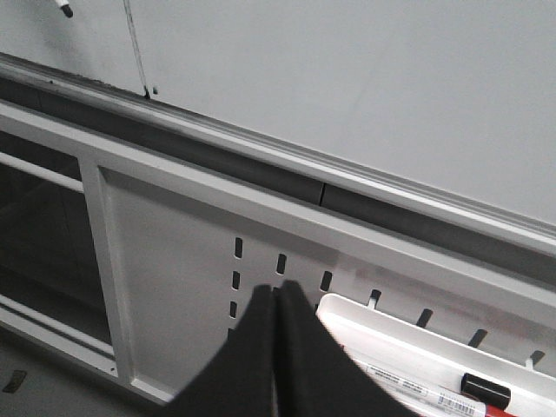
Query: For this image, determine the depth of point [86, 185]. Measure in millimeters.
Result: 397 millimeters
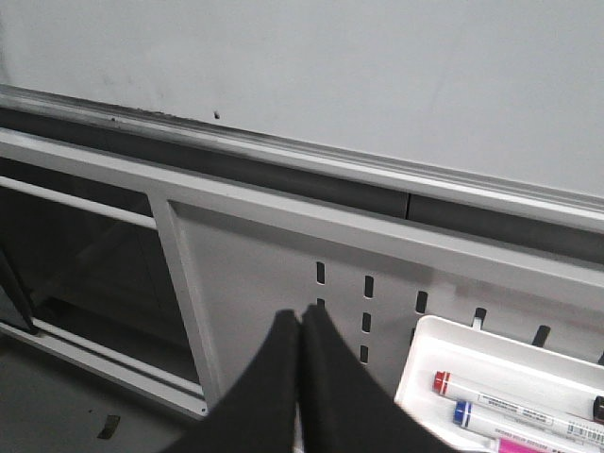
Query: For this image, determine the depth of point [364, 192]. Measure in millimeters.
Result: 323 millimeters
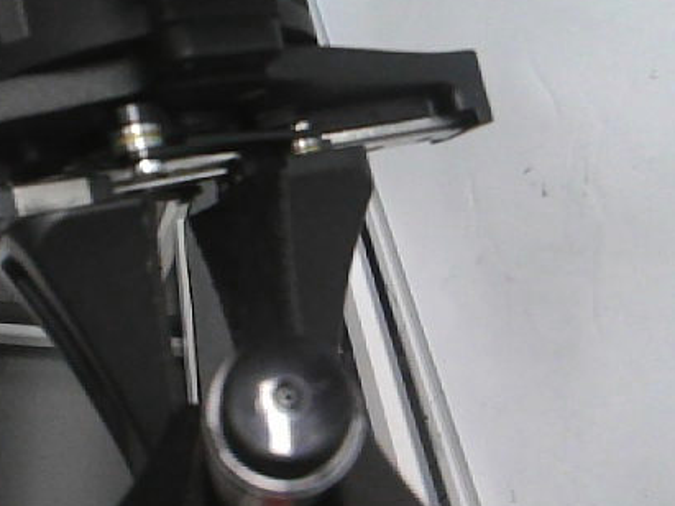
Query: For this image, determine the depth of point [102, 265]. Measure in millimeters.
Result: 128 millimeters
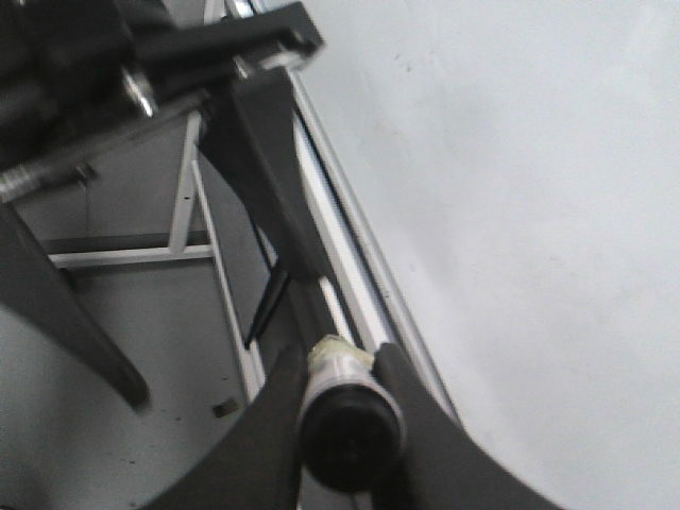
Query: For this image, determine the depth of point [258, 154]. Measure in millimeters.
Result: 175 millimeters
